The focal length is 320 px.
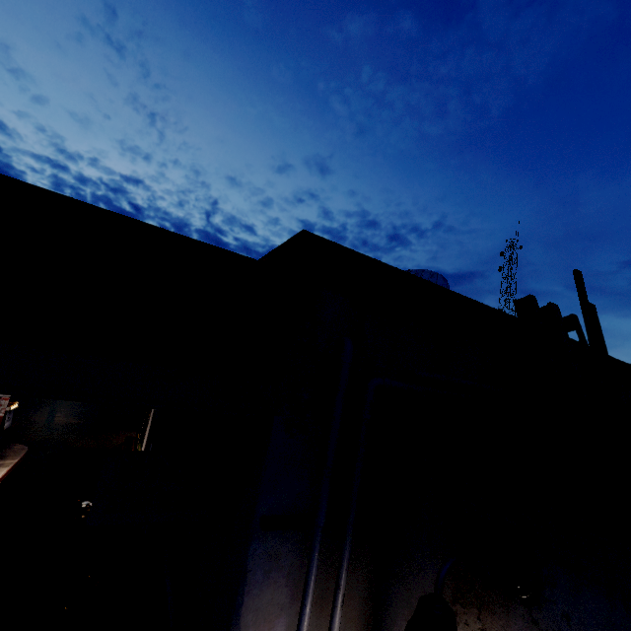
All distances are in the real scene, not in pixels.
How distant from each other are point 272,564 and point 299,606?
1.01ft

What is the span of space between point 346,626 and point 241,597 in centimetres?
73

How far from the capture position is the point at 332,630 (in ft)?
5.43

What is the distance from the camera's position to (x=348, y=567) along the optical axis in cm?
172

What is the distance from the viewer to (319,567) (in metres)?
1.77

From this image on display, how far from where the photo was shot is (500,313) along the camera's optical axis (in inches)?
102

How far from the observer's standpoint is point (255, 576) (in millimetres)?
1601

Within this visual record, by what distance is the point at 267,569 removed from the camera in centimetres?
163

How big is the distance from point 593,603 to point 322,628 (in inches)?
52.9

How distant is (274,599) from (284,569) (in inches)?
5.6

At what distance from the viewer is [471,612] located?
1.46m

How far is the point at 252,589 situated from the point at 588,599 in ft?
4.66

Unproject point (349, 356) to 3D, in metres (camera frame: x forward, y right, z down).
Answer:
(1.80, 0.19, 0.23)

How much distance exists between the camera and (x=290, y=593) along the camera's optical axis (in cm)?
168

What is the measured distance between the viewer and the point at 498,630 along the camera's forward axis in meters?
1.36

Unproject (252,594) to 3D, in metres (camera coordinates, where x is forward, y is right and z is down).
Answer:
(1.59, -0.32, 1.40)

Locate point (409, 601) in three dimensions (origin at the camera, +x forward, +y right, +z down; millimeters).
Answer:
(1741, 520, 1581)
